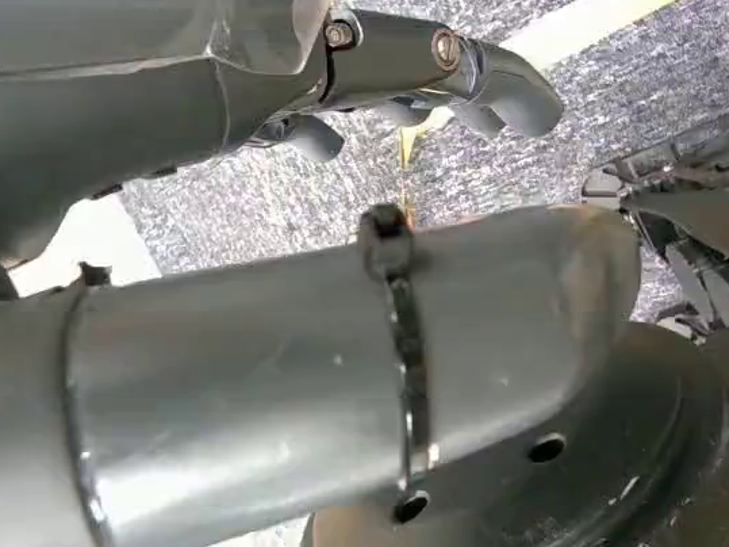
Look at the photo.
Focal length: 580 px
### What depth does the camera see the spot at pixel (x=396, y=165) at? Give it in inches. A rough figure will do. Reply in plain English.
I'd estimate 30in.

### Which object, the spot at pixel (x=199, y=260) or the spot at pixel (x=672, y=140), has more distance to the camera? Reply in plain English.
Farther: the spot at pixel (x=199, y=260)

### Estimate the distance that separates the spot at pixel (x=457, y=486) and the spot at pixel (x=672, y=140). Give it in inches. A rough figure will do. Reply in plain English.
Looks like 21in.

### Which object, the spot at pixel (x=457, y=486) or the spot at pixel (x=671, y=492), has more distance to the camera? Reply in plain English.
The spot at pixel (x=457, y=486) sits farther back.

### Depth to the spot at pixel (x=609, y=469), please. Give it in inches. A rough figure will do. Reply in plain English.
4in or so.

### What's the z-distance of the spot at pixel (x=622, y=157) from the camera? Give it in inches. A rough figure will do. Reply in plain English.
Depth: 23in.

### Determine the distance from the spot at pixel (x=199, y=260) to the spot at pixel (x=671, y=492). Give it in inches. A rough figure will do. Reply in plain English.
Close to 43in.

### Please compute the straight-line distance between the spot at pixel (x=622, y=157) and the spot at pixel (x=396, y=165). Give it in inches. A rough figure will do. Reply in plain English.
Around 11in.

